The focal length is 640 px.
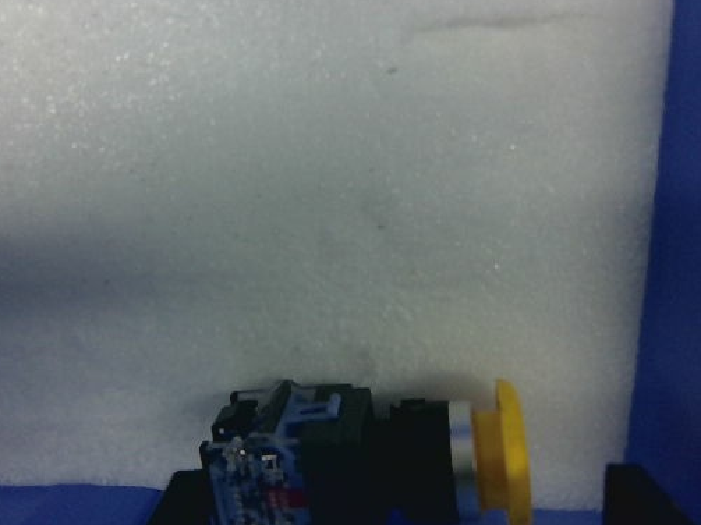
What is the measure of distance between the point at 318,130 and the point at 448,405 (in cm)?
7.8

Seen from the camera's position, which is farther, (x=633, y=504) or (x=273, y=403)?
(x=273, y=403)

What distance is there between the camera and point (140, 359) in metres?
0.184

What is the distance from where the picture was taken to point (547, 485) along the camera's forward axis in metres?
0.184

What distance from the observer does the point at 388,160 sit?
0.166 m

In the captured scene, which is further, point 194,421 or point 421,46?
point 194,421

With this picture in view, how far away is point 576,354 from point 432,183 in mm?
61

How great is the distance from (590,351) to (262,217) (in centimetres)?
9.5

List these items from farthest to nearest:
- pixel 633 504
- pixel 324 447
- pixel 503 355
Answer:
pixel 503 355 → pixel 324 447 → pixel 633 504

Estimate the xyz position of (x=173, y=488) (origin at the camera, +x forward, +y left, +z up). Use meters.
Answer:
(0.136, 0.037, -0.047)

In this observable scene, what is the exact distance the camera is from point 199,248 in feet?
0.574

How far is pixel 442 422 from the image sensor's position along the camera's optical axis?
15.8 centimetres

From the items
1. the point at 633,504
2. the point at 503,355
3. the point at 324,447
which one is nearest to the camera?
the point at 633,504

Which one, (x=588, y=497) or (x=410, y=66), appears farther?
(x=588, y=497)

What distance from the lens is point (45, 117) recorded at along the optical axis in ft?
0.555

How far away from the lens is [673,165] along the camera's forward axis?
15.8 cm

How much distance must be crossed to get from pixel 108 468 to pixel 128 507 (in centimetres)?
1.4

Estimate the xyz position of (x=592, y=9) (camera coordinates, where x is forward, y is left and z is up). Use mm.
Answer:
(155, -59, 62)

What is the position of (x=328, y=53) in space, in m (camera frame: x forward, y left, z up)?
(0.161, 0.006, 0.053)

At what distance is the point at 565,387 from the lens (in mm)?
177

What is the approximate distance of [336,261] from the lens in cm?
17.3

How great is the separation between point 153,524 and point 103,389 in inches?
2.92

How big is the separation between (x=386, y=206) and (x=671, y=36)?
0.081 metres
